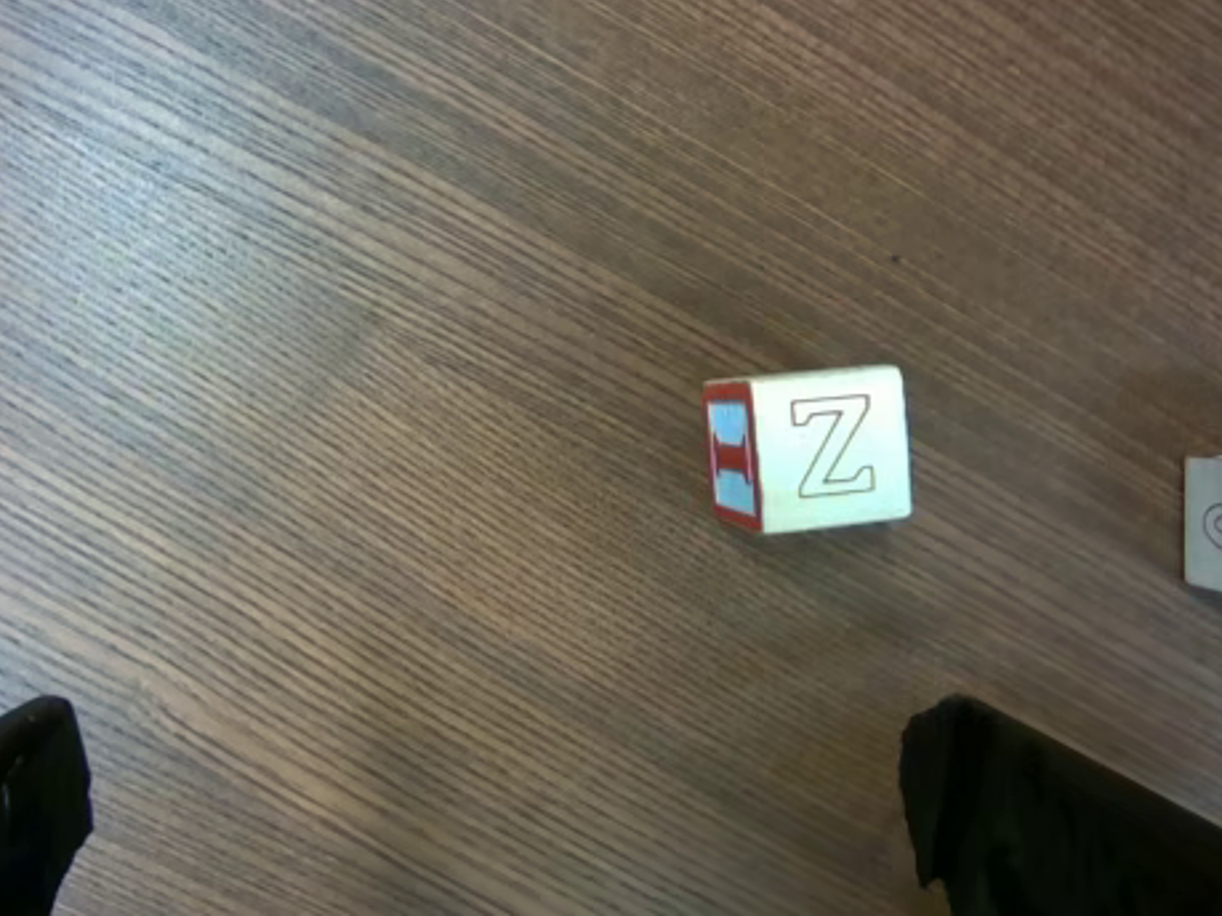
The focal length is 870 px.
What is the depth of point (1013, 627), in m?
0.201
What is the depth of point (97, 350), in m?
0.181
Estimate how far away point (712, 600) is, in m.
0.194
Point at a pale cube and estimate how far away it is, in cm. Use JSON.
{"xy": [808, 427], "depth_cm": 16.3}
